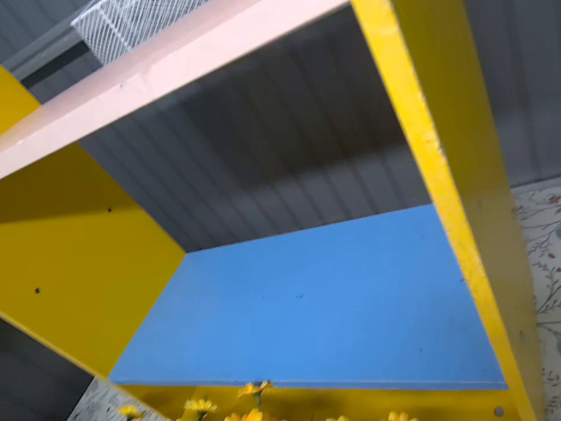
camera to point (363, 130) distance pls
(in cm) It's roughly 62.3 centimetres from the lens.
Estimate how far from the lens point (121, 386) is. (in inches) 21.6 inches from the camera.
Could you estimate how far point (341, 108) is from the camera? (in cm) It's 61.4 centimetres away.
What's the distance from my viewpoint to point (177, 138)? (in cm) It's 78.2 centimetres away.
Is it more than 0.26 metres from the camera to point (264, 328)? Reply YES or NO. YES.
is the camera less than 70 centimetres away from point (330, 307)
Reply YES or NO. YES.
